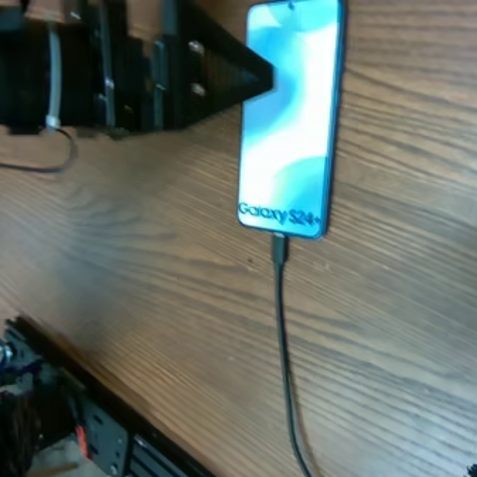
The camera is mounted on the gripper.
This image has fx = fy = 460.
**Question:** How far is the phone located at (x=293, y=30) from the end of the gripper fingers?
**Answer:** 27.8 centimetres

